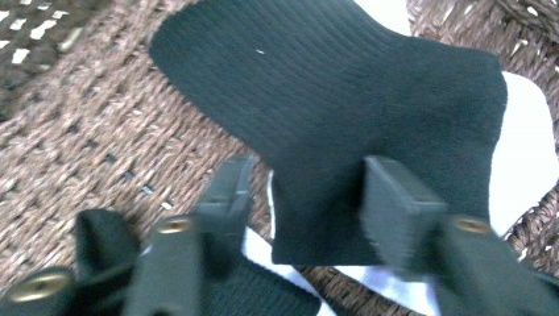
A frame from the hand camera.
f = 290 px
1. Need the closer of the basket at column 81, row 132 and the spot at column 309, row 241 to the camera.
The spot at column 309, row 241
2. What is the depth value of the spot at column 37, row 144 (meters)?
About 0.145 meters
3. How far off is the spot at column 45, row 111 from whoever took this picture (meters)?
About 0.145 meters
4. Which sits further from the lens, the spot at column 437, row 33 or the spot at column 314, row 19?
The spot at column 437, row 33
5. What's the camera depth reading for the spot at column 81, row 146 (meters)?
About 0.146 meters
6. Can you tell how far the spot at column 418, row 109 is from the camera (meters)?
About 0.098 meters
